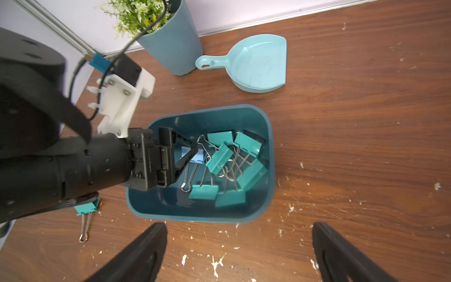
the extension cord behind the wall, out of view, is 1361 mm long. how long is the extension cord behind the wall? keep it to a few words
1361 mm

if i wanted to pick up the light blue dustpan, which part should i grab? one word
handle

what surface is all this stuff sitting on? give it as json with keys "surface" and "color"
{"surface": "wooden tabletop", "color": "brown"}

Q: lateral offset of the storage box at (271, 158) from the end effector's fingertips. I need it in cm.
5.5 cm right, roughly.

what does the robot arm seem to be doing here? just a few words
handling binder clips at a bin

